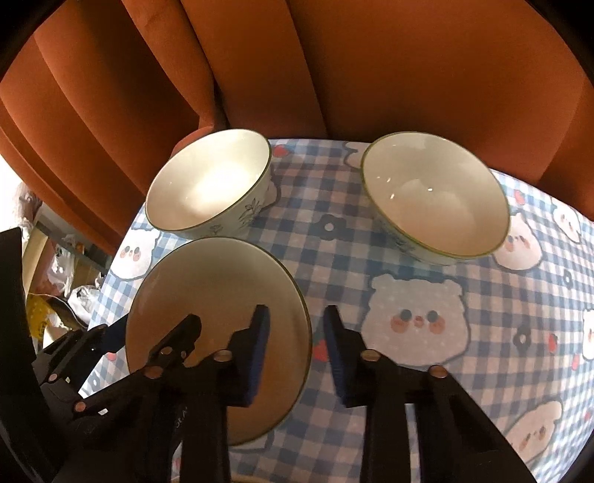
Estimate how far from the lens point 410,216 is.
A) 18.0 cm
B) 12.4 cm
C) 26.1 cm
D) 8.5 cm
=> A
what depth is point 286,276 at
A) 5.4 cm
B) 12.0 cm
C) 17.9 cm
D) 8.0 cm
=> B
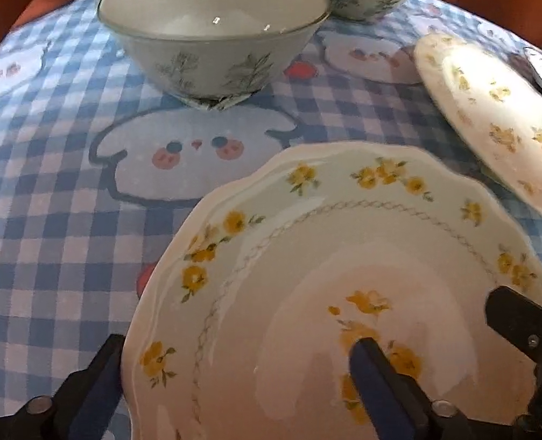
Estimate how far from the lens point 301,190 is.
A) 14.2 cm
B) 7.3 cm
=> A
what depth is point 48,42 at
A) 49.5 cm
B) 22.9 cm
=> B
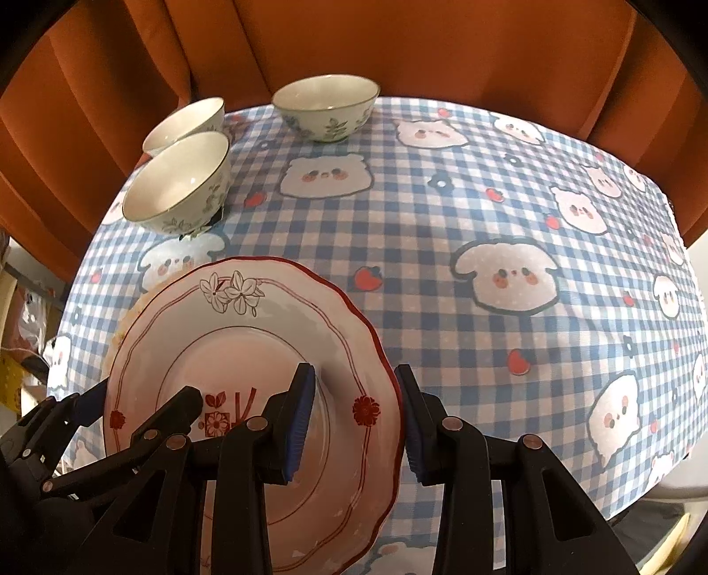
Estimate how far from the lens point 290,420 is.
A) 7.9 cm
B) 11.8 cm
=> A
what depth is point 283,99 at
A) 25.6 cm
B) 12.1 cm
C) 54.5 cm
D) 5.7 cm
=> A
